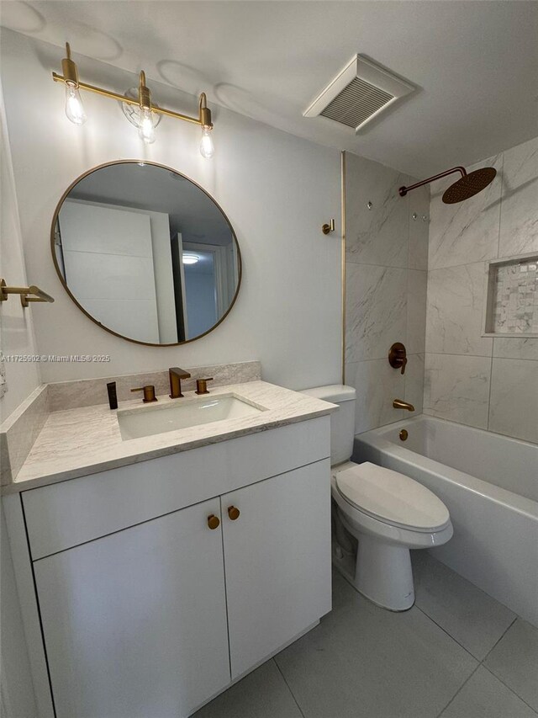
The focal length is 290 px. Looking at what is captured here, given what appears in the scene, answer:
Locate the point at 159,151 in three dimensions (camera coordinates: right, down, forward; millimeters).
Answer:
(-445, -840, 1159)

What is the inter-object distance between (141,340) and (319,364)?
38.1 inches

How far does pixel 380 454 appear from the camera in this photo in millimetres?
1635

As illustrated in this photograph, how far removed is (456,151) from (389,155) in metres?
0.38

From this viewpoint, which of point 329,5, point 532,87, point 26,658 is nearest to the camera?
point 26,658

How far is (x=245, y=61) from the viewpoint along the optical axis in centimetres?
104

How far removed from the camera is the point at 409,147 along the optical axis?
1.59 meters

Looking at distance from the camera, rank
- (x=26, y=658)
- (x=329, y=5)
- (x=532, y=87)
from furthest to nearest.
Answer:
1. (x=532, y=87)
2. (x=329, y=5)
3. (x=26, y=658)

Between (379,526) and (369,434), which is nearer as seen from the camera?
(379,526)

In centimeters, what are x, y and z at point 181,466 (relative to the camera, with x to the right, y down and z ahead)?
(-23, 28, 74)

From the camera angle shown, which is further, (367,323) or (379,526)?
(367,323)

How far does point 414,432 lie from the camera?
2031 mm

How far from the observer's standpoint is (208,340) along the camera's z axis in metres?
1.32

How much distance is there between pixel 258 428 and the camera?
0.84 metres

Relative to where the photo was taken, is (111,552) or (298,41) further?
(298,41)

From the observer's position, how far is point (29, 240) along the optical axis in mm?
979

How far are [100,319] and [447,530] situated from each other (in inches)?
60.6

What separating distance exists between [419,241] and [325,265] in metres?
0.90

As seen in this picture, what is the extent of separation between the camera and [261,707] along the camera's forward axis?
35.7 inches

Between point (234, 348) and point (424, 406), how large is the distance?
163 cm

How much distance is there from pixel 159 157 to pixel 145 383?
3.02 ft

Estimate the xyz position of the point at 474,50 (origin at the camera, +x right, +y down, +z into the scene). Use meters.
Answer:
(0.73, -1.10, 1.02)

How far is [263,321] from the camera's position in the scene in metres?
1.46
